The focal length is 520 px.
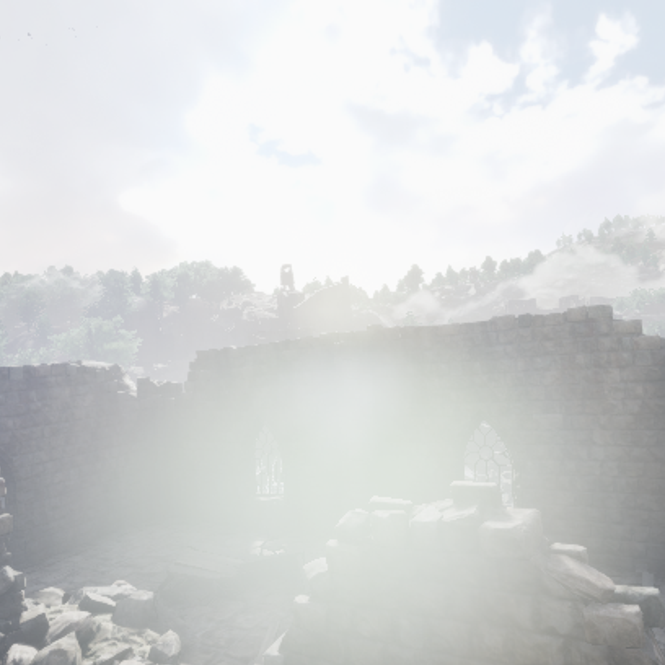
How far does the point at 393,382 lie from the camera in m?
16.9

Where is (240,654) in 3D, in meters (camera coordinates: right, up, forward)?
(-1.92, -6.80, 10.80)

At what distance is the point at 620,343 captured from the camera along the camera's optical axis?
13.7m

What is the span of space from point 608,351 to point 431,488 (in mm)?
6612

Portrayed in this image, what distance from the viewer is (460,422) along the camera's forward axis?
15.8 meters

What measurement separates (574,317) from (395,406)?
6051mm

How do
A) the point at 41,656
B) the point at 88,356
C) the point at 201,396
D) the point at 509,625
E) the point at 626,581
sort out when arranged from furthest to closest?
the point at 88,356 > the point at 201,396 > the point at 626,581 > the point at 41,656 > the point at 509,625

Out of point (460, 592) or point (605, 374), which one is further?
point (605, 374)

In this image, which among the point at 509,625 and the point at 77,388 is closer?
the point at 509,625

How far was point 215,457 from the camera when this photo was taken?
67.7 feet

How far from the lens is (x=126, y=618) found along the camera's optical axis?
1152 centimetres

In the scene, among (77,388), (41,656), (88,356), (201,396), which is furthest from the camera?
(88,356)

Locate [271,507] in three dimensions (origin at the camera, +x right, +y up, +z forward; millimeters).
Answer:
(-2253, -6610, 19310)

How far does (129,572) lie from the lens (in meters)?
16.1

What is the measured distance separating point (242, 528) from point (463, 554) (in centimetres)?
1527

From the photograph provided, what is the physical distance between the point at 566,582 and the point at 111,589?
39.5 ft

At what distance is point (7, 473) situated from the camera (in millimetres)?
17137

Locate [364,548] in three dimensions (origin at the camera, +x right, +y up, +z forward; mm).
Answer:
(420, -2824, 6666)

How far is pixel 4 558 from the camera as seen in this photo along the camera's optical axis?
1163cm

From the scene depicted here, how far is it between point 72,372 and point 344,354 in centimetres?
1014

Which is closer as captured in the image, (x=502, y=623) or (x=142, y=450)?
(x=502, y=623)

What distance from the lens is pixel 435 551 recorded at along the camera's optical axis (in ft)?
20.2

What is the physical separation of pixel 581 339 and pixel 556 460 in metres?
3.43
